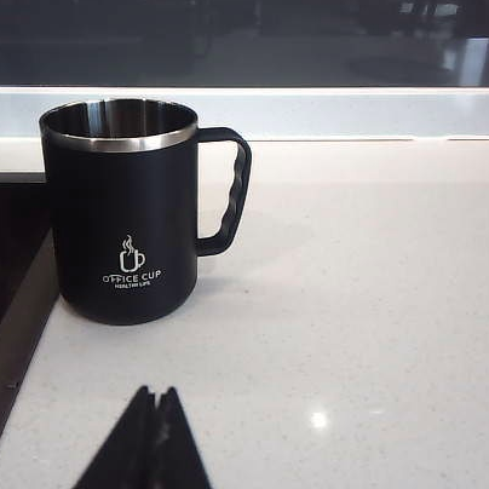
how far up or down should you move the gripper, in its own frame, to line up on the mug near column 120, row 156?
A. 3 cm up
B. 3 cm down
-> B
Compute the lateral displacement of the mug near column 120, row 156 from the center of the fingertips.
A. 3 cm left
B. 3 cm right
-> A
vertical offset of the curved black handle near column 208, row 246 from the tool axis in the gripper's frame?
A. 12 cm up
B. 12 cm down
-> B
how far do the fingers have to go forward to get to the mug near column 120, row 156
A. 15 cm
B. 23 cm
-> A
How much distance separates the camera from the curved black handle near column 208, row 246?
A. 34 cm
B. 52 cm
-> A
